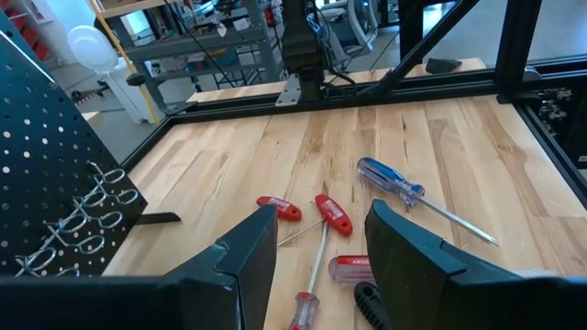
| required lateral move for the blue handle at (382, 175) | Right |
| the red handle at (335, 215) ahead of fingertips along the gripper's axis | 24 centimetres |
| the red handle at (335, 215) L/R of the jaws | Right |
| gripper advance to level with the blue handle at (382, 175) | 29 centimetres |
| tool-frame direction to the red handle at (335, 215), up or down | Down |
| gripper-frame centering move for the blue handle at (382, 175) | Right: 11 centimetres / down: 9 centimetres |
